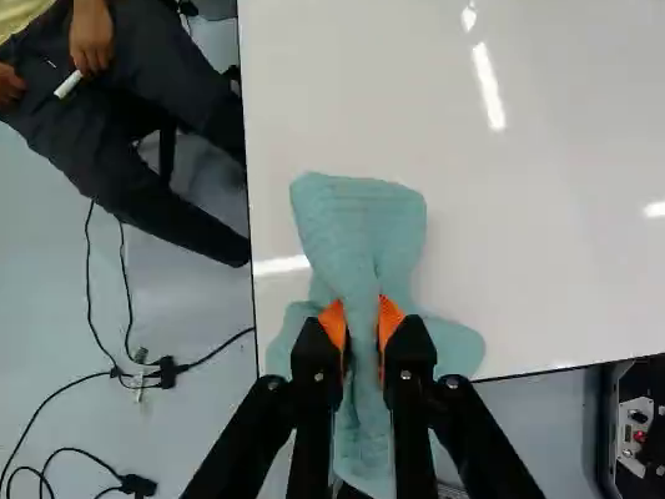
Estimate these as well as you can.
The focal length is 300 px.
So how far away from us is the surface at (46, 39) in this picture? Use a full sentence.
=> The distance between the camera and the surface at (46, 39) comes out to 0.690 m.
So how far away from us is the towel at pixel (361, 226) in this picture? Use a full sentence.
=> The distance between the camera and the towel at pixel (361, 226) comes out to 0.183 m.
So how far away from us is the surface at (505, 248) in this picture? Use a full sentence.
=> The distance between the camera and the surface at (505, 248) comes out to 0.250 m.
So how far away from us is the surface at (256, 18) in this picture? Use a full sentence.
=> The distance between the camera and the surface at (256, 18) comes out to 0.381 m.
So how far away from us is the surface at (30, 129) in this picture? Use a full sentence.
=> The distance between the camera and the surface at (30, 129) comes out to 0.713 m.
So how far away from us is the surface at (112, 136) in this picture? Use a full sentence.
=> The distance between the camera and the surface at (112, 136) comes out to 0.734 m.
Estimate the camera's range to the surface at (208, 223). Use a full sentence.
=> The depth at the surface at (208, 223) is 0.899 m.
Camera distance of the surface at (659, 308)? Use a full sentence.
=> The depth of the surface at (659, 308) is 0.211 m.
